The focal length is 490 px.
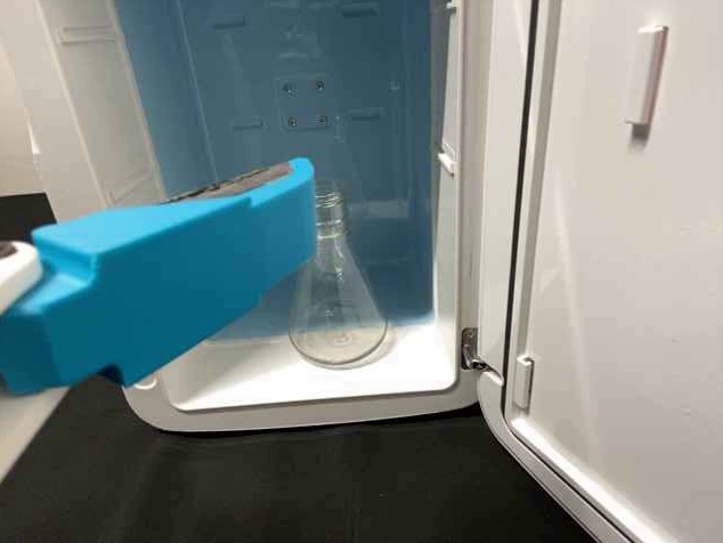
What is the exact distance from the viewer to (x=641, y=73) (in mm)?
182

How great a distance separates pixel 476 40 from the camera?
9.97 inches

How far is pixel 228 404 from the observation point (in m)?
0.355

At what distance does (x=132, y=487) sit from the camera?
328mm

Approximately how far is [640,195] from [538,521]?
19.0 centimetres

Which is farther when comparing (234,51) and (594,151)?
(234,51)

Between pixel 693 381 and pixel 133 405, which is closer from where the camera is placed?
pixel 693 381

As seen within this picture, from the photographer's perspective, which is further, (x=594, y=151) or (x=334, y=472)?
(x=334, y=472)

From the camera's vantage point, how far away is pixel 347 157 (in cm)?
43.6

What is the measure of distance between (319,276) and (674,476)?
244 millimetres

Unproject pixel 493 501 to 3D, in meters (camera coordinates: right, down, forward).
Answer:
(0.077, 0.135, 0.294)

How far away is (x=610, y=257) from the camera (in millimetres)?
212

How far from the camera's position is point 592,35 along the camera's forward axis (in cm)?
19.8

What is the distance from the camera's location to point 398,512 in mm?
293

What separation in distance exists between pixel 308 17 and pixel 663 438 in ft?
1.171

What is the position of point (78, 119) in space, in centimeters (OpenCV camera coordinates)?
(-15.0, -8.1, 26.5)

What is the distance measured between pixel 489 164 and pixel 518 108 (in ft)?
0.113
